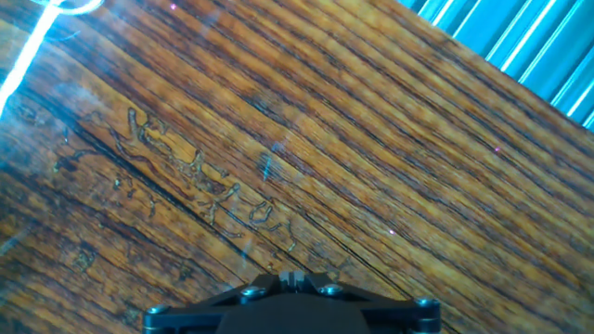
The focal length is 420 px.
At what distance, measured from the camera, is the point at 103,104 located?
0.409 m

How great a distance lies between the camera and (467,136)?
0.419 meters

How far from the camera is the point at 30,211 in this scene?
42.7 centimetres

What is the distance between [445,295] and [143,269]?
32.0 centimetres

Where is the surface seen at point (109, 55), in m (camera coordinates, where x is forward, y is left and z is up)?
(0.401, 0.182, 0.103)

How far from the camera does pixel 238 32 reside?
1.308 feet

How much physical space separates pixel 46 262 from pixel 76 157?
4.63 inches

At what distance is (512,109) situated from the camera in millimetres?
414

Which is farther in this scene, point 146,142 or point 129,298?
point 129,298

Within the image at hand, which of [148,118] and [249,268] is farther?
[249,268]

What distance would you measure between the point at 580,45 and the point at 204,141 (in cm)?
37.6

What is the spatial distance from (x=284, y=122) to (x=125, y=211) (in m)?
0.185

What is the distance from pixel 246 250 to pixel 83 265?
170 mm

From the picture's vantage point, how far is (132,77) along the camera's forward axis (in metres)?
0.405

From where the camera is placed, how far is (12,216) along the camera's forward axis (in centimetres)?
42.7

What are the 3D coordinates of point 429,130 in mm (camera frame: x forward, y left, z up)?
(417, -128, 33)

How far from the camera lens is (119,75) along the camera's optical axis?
405 millimetres

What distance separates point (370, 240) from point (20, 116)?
1.211 ft

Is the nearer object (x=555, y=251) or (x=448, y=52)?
(x=448, y=52)

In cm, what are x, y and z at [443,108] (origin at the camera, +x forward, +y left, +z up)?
(41.3, -14.1, 5.4)

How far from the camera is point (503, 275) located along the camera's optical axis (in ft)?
1.462
